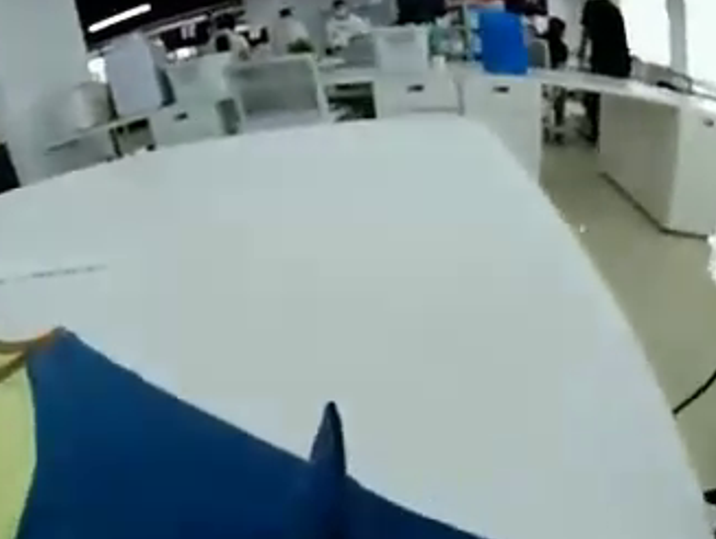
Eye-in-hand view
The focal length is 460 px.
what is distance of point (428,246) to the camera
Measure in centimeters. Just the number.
39
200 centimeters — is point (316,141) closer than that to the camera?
yes
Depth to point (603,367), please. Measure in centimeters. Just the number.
24
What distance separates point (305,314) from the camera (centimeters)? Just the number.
31
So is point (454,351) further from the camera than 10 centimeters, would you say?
yes
